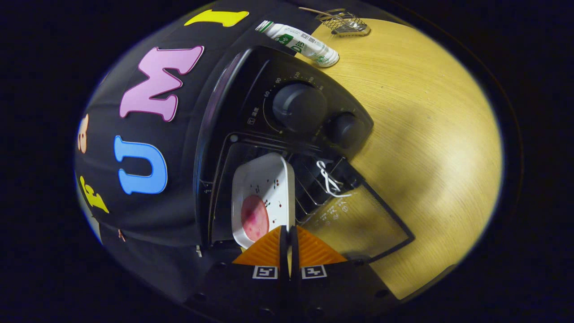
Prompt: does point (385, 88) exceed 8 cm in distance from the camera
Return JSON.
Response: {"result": true}

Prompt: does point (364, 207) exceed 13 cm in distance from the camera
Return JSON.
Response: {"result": true}

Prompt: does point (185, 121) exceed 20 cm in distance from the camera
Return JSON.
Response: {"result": true}

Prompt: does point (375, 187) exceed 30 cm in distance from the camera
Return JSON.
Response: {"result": false}

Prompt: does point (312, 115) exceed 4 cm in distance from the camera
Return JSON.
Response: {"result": true}

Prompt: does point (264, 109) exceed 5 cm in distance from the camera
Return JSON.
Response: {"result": true}

